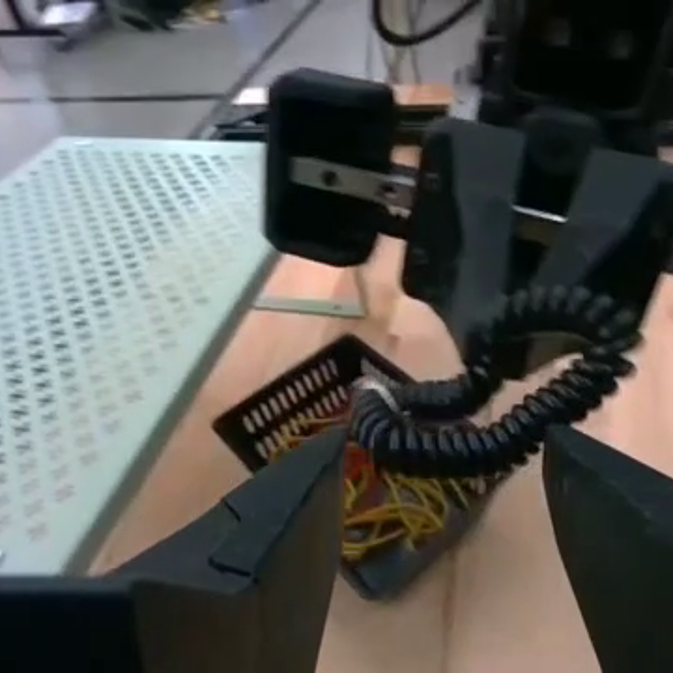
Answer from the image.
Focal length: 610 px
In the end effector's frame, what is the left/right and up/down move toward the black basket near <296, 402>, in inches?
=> Left by 3.2 inches; down by 5.1 inches
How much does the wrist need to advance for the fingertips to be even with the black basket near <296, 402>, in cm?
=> 28.7 centimetres
